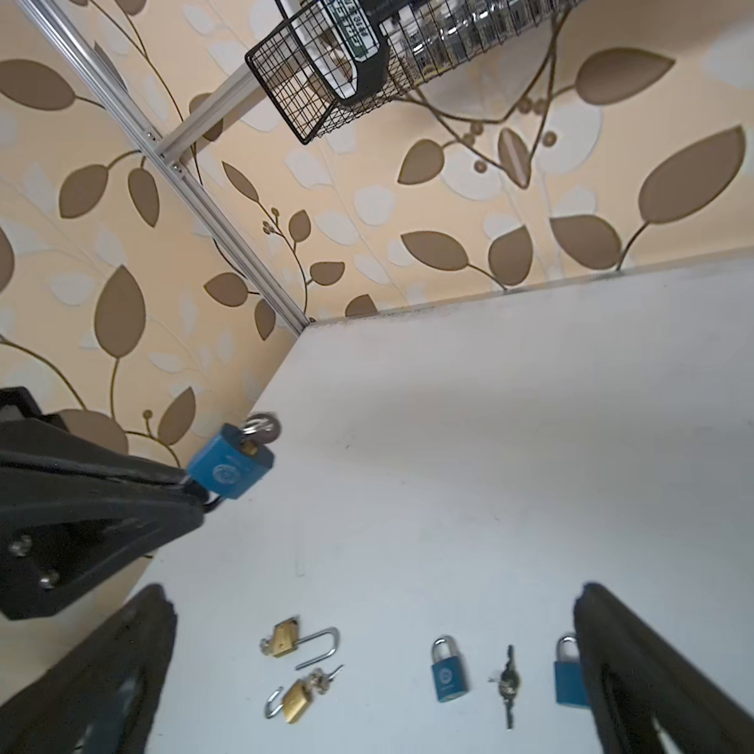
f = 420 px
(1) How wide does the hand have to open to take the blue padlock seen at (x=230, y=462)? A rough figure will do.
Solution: 28 mm
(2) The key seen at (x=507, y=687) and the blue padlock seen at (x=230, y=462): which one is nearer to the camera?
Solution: the blue padlock
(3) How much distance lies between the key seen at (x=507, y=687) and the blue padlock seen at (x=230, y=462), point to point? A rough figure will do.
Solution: 303 mm
